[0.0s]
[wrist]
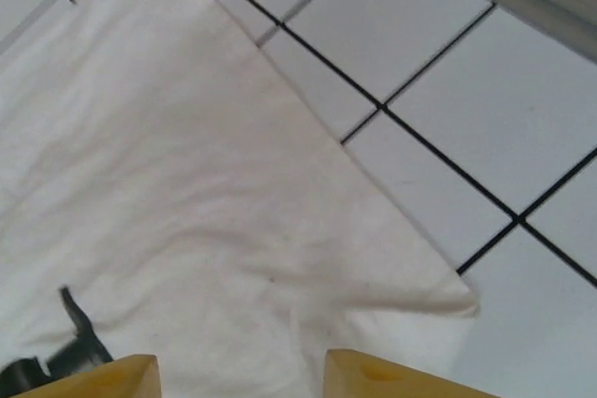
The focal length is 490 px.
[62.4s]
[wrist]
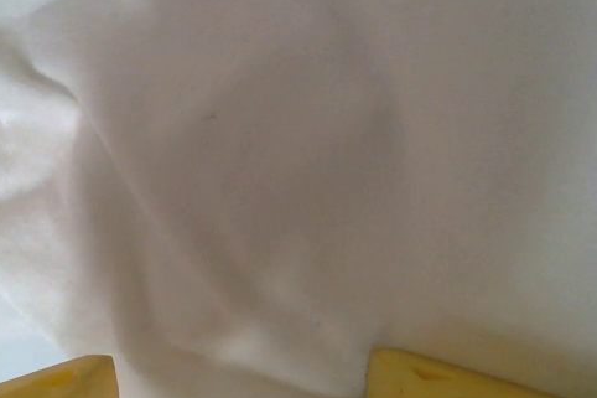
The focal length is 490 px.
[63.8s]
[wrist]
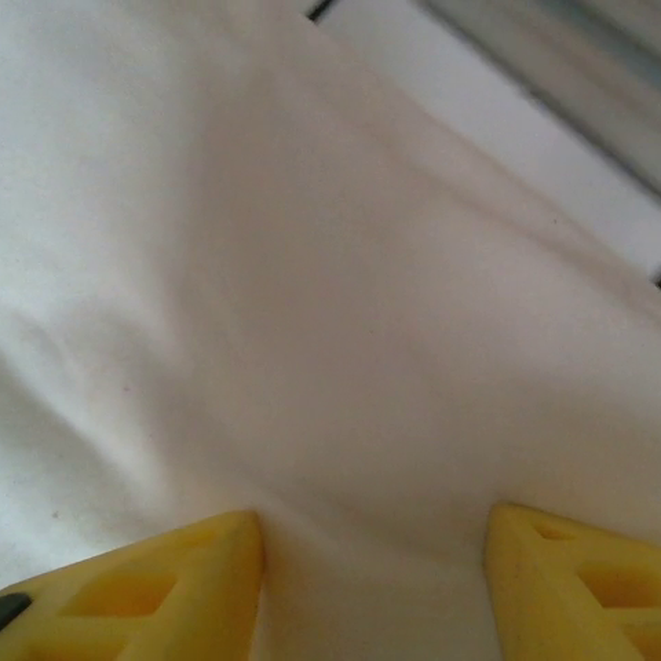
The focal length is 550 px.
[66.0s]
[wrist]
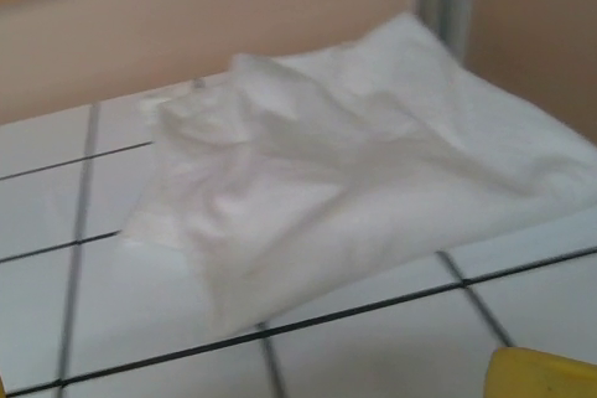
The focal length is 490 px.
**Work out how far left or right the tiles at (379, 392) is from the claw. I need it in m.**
Right by 0.060 m.

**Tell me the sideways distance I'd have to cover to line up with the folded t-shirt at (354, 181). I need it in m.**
Right by 0.065 m.

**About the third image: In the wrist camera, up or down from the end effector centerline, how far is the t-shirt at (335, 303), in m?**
Up by 0.029 m.

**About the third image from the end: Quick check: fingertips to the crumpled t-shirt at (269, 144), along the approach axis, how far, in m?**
About 0.041 m.

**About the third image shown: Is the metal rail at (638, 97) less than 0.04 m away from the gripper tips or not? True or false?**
False.

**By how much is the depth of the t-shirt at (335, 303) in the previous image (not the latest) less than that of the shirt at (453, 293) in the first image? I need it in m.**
0.144 m.

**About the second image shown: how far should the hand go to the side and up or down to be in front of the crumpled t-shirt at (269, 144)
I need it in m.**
Right by 0.007 m, up by 0.032 m.

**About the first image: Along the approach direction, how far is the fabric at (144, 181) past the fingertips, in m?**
About 0.245 m.

